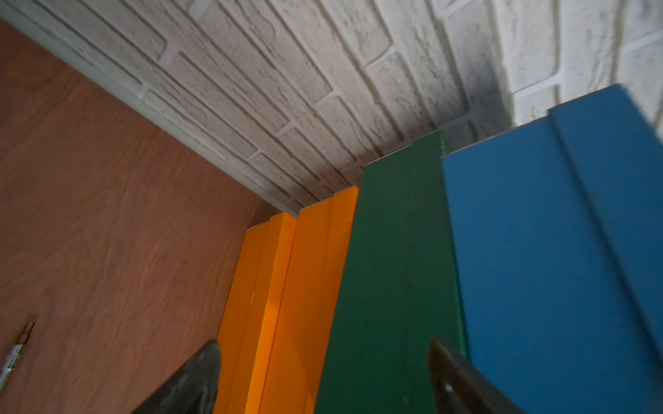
**Question:** How far away from the fingertips is the skewed dark green box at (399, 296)? (Unit: centimetres) Tell me briefly.
**Answer:** About 13.1 cm from the skewed dark green box.

